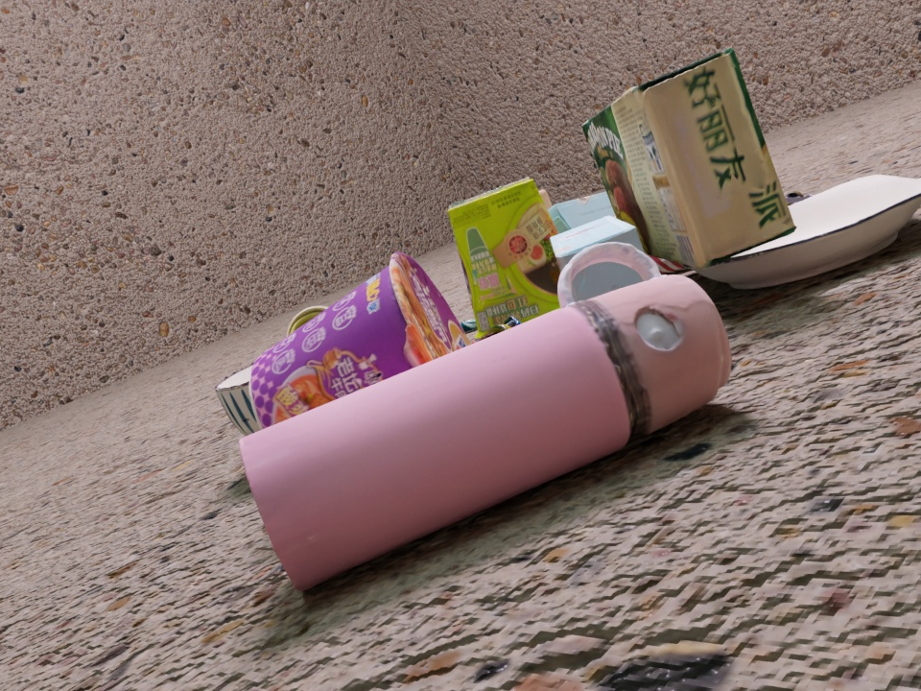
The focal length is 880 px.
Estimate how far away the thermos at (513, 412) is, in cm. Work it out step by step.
Edge pixels: (262, 520), (721, 316)
True size parallel to the image plane: about 20.9 cm
Size in pixels = sqrt((721 - 262)^2 + (520 - 316)^2) = 502 px
Depth = focal length * true size / size in pixels = 880 * 20.9 / 502 = 36.6 cm
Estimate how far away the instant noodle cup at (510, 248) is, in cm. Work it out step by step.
Edge pixels: (496, 188), (527, 321)
True size parallel to the image plane: about 12.0 cm
Size in pixels = sqrt((527 - 496)^2 + (321 - 188)^2) = 137 px
Depth = focal length * true size / size in pixels = 880 * 12.0 / 137 = 77.1 cm
